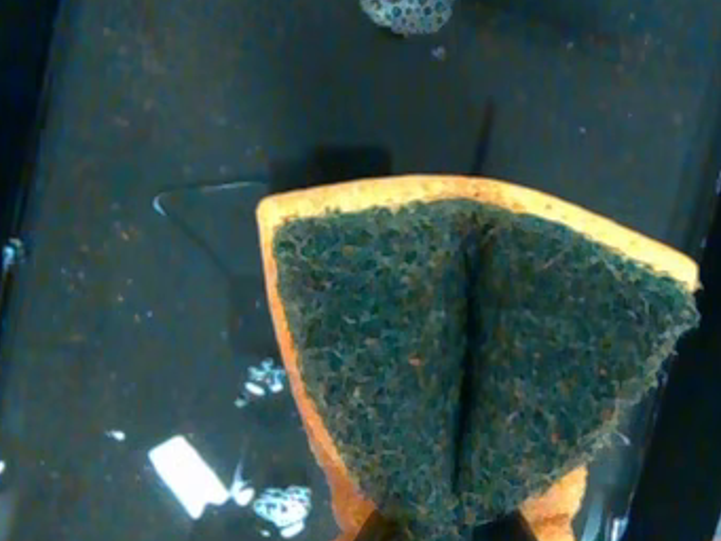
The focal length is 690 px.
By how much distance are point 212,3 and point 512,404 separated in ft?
0.442

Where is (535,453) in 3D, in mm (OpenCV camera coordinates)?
(20, 21, 76)

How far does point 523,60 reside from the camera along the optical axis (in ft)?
0.577

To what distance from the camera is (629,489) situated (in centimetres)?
19.1

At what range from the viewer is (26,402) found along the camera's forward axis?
0.595ft

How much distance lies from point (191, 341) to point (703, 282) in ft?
0.453

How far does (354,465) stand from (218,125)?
0.119 meters

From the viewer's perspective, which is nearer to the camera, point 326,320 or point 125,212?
point 326,320

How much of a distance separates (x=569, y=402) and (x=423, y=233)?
2.6 centimetres

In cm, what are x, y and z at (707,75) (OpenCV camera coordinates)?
(9.5, -5.4, 17.8)

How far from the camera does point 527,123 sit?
0.584 ft

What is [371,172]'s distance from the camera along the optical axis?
17.8cm

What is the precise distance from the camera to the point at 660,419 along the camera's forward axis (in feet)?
0.611

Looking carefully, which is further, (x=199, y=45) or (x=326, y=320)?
(x=199, y=45)

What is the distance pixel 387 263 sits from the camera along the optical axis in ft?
0.260

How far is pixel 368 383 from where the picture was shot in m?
0.077

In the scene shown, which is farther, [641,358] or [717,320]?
[717,320]

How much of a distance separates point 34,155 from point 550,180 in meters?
0.128

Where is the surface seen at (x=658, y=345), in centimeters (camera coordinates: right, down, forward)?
(3.5, 0.9, 7.8)

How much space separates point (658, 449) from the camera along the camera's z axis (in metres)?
0.185

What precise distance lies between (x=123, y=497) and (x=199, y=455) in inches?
0.87
